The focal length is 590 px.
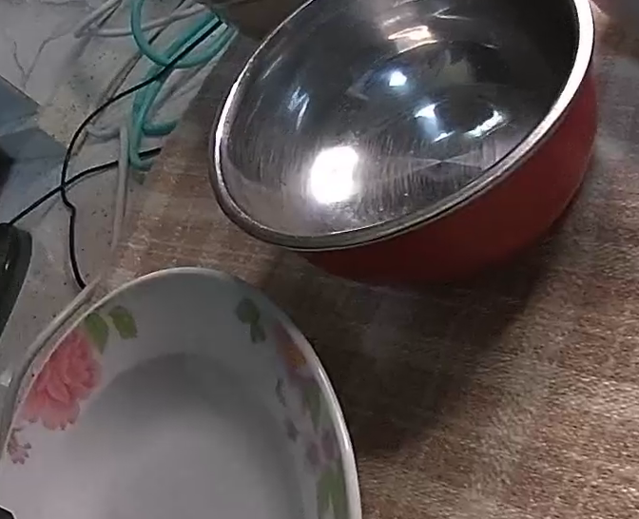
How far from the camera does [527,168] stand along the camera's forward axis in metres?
0.116

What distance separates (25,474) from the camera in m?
0.208

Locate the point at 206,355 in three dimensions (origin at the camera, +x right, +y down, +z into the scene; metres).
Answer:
(-0.037, 0.030, 0.186)

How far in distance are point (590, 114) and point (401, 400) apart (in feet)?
0.309

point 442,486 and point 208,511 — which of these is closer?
point 442,486

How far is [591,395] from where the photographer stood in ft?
0.443

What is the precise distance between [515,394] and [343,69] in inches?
4.68

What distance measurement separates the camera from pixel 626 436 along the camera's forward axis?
0.411 ft

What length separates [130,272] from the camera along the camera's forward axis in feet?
0.873

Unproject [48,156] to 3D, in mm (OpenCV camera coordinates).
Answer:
(-244, -103, 490)

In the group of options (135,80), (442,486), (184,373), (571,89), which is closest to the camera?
(571,89)

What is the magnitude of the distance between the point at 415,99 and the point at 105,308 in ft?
0.430

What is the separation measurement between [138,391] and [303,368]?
91 mm

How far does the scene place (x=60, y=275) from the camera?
37.4 centimetres

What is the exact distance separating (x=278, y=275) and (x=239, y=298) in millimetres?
46

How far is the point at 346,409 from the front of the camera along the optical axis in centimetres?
17.2

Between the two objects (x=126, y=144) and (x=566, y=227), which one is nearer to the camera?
(x=566, y=227)

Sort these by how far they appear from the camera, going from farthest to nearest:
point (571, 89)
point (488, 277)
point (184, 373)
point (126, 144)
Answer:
1. point (126, 144)
2. point (184, 373)
3. point (488, 277)
4. point (571, 89)

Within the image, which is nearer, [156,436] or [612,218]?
[612,218]

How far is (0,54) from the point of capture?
402 millimetres

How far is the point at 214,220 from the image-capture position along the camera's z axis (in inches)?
9.88

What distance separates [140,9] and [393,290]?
0.941 feet

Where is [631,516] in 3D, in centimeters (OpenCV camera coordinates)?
(7.4, 5.9, 11.5)
